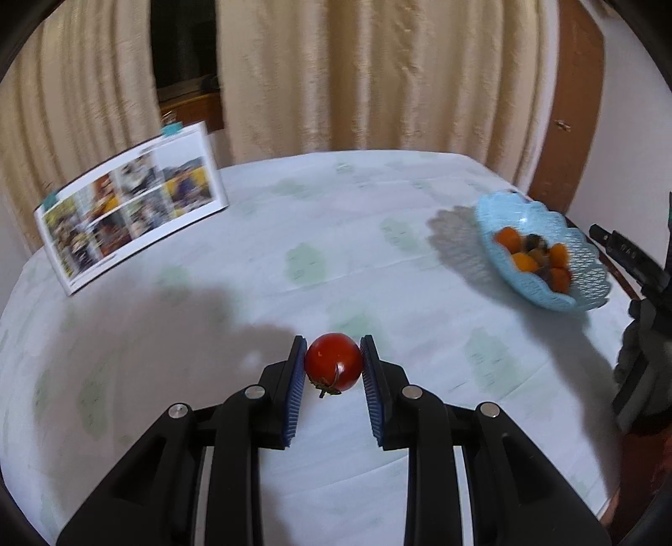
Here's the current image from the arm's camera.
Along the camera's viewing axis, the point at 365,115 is 0.571 m out.
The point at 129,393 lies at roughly 0.158 m from the camera.
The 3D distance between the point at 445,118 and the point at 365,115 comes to 0.348 m.
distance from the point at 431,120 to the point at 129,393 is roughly 1.003 m
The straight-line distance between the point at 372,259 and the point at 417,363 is 0.127 m.
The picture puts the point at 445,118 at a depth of 0.699 m.
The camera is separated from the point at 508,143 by 0.738 m.
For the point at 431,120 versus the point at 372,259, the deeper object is the point at 431,120.
